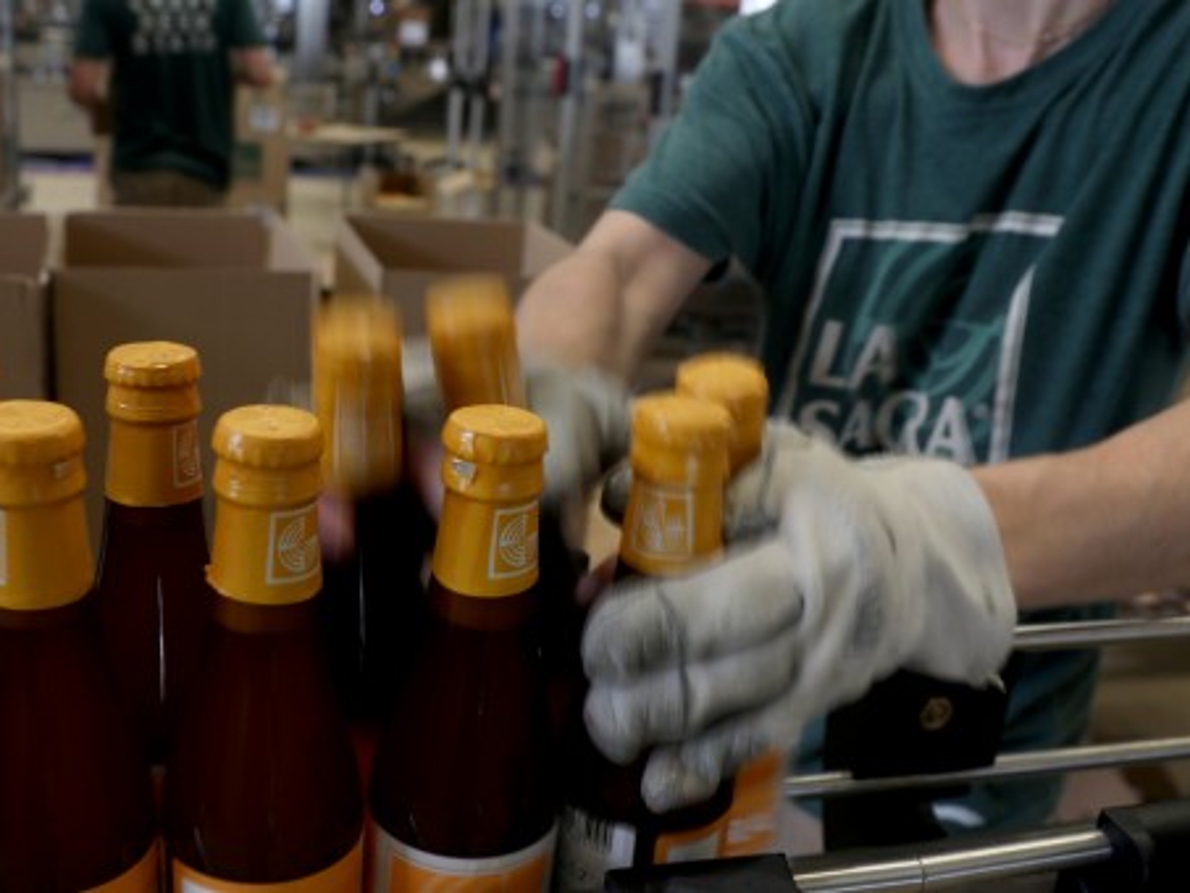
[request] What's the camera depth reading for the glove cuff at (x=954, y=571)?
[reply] About 0.580 m.
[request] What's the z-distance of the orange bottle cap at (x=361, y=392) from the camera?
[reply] About 0.550 m.
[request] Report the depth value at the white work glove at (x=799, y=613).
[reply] About 0.533 m.
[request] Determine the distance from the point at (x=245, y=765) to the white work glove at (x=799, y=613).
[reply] About 0.195 m.
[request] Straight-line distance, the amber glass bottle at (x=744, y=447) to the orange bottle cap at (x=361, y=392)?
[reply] About 0.139 m.
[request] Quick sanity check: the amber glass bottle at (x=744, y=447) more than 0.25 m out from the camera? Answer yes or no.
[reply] Yes.
